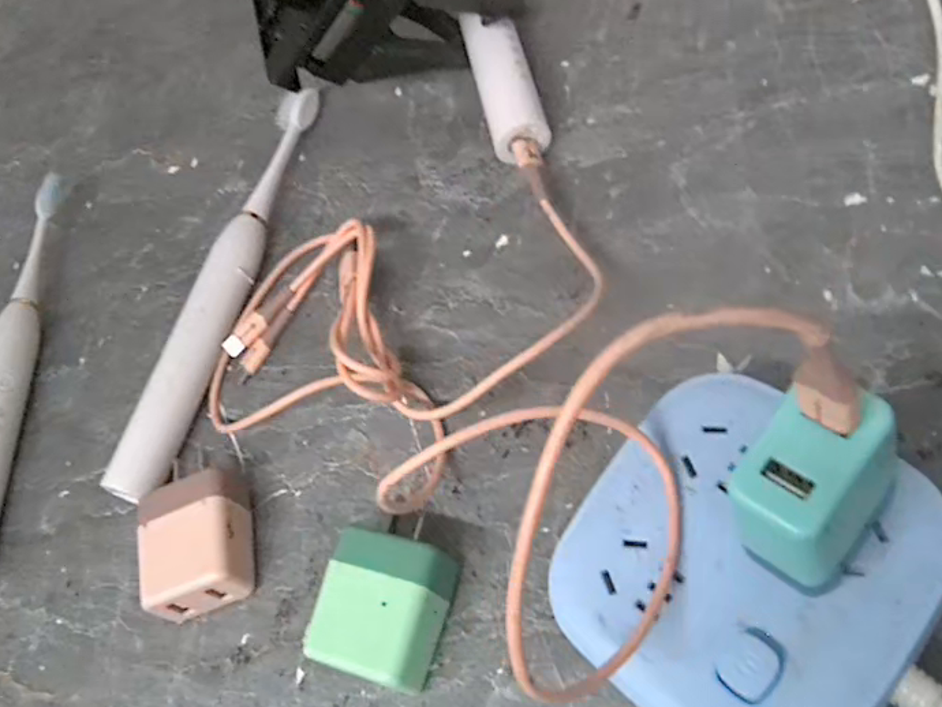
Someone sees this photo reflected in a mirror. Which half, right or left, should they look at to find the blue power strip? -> Left
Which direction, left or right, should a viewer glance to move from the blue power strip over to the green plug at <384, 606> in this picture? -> Left
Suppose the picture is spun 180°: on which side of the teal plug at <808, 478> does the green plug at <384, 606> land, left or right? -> Right
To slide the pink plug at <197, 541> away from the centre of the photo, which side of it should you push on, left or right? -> Right
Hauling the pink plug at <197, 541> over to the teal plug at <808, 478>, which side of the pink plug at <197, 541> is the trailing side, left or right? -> Left
